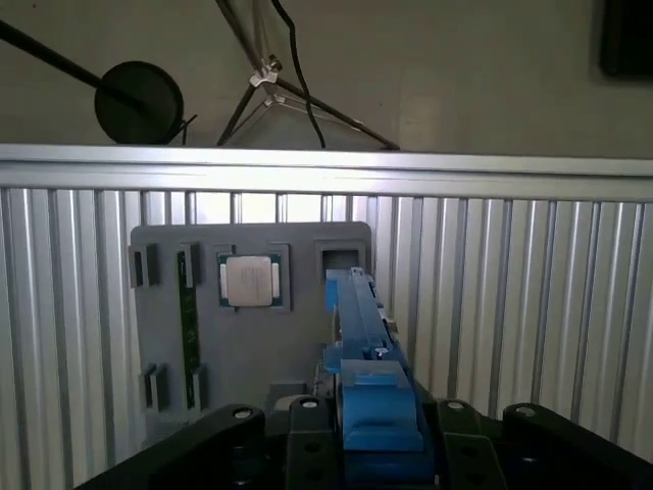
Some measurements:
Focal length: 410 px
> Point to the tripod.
(x=277, y=77)
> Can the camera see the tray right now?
Yes.
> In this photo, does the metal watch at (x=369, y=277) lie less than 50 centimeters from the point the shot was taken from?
I don't see the metal watch anywhere in the frame.
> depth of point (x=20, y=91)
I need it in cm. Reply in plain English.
Point (x=20, y=91) appears at a camera distance of 109.4 centimeters.
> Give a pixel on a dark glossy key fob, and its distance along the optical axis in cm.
I don't see any dark glossy key fob in this image.
